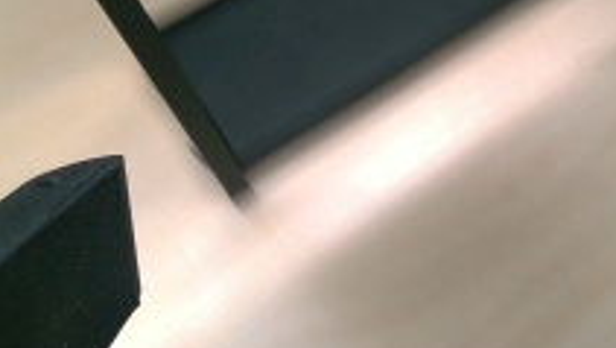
| the point at (261,200) depth (from camera) (centimeters) | 30.4 |
| the table at (465,340) depth (from camera) (centimeters) | 26.0 |
| the black shelf rack at (407,27) depth (from camera) (centimeters) | 32.8 |
| the point at (585,42) depth (from camera) (centimeters) | 32.8 |
| the point at (232,340) depth (from camera) (centimeters) | 27.5 |
| the point at (424,24) depth (from camera) (centimeters) | 32.7 |
| the point at (337,127) range from camera (centimeters) | 31.7 |
| the point at (235,42) z distance from camera (centimeters) | 34.3 |
